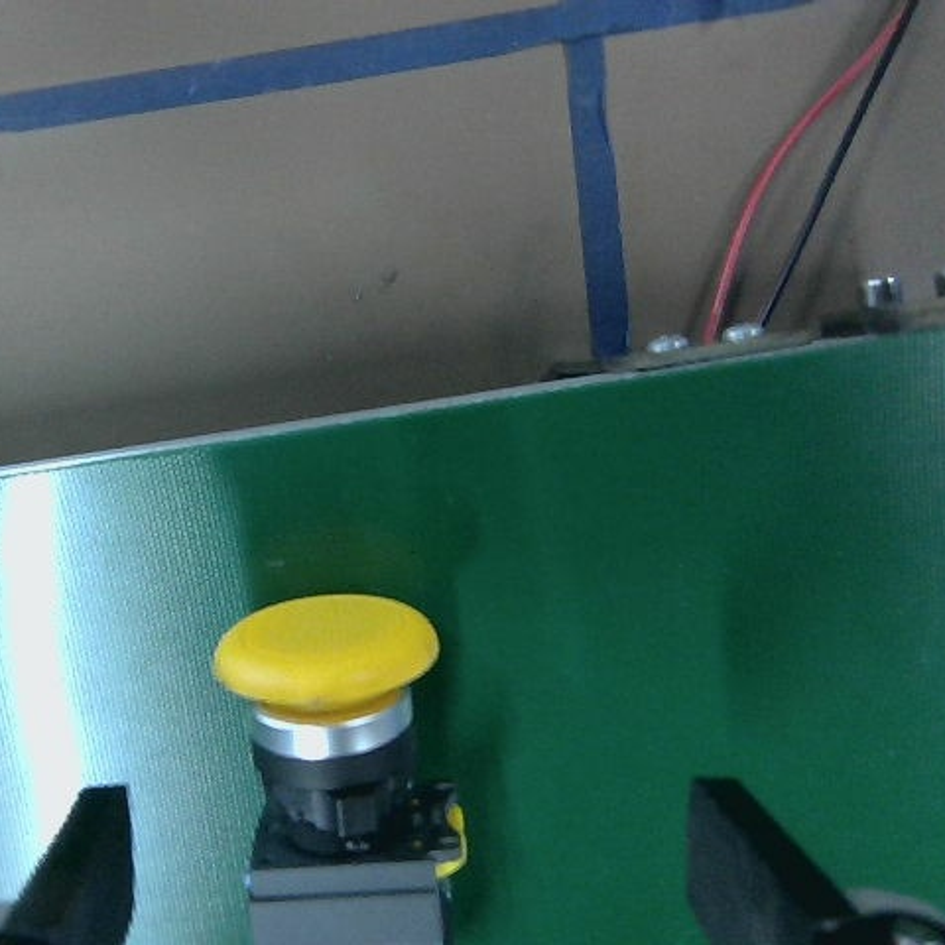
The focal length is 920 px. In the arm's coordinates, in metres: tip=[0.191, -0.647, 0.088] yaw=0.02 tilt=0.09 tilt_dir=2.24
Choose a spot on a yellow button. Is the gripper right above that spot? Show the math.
Yellow button: pixel (327, 680)
Spot straight below the gripper: (403, 796)
Error right in the image ≈ -0.013 m
Error up in the image ≈ 0.023 m
Image right, in the arm's axes = (cos(yaw), sin(yaw)) = (cos(0.02), sin(0.02)) = (1.000, 0.020)
Image up, in the arm's axes = (-sin(yaw), cos(yaw)) = (-0.020, 1.000)
Move = error right × image right + error up × image up = -0.013 × (1.000, 0.020) + 0.023 × (-0.020, 1.000) = (-0.013, 0.023) m
Goal = tip + move = (0.191, -0.647) + (-0.013, 0.023) = (0.178, -0.624) m
Distance to move = √((-0.013)² + 0.023²) = 0.026 m
Lined up (within 0.02 m)? 0.026 ≥ 0.02, so no
